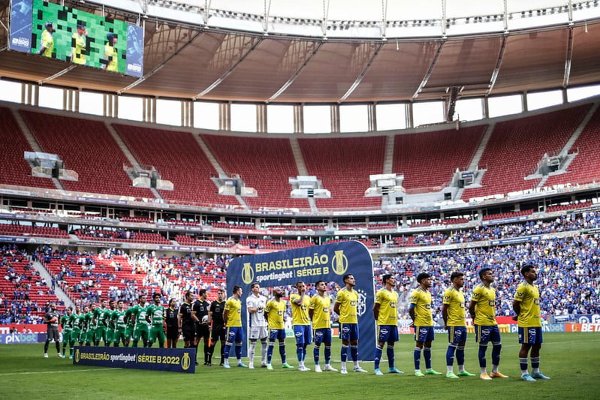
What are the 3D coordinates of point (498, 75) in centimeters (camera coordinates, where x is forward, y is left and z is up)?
(6225, -1852, 1166)

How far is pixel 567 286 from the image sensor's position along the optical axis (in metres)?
44.4

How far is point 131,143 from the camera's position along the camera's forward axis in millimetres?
65938

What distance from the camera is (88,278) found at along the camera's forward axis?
49812 millimetres

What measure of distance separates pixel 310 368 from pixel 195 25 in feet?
121

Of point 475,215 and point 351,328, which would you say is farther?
point 475,215

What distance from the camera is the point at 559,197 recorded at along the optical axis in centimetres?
5991

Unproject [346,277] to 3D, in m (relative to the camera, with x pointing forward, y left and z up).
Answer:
(16.16, -1.12, -1.87)

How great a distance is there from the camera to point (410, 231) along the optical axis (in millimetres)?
65250

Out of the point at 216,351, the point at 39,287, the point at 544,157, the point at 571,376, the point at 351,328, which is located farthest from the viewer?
the point at 544,157

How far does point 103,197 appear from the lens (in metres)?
58.9

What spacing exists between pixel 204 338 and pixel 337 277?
449 centimetres

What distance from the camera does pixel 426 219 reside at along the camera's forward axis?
66.8 m

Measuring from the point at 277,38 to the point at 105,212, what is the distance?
2228cm

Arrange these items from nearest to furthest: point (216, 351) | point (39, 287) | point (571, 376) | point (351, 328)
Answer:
point (571, 376) → point (351, 328) → point (216, 351) → point (39, 287)

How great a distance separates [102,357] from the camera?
1905 cm

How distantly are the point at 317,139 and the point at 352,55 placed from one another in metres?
17.0

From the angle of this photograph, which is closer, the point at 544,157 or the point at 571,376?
the point at 571,376

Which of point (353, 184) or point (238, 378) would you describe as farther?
point (353, 184)

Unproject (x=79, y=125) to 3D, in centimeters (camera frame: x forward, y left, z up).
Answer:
(6450, 2130, 718)

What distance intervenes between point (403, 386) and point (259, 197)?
55.2 meters

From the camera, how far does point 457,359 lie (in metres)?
13.8

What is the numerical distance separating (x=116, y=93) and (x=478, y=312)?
2339 inches
